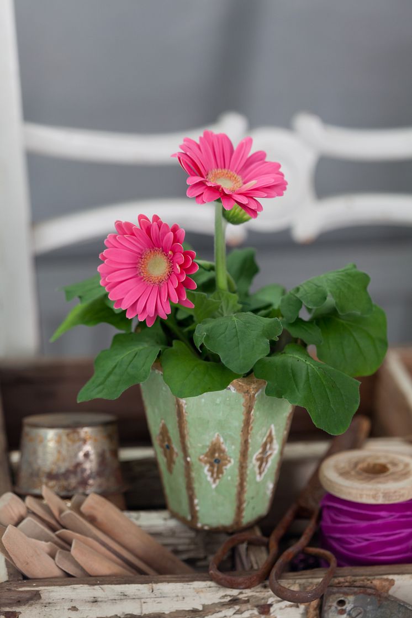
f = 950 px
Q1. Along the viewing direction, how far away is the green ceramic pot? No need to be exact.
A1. 700 millimetres

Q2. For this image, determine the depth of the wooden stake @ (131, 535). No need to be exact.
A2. 711 millimetres

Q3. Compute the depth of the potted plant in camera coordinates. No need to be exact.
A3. 633 millimetres

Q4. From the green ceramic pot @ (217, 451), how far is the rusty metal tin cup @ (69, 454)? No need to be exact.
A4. 130 millimetres

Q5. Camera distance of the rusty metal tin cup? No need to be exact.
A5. 757 millimetres

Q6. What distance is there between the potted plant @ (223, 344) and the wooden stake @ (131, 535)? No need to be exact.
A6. 179 millimetres

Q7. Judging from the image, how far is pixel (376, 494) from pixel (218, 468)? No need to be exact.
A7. 117 millimetres

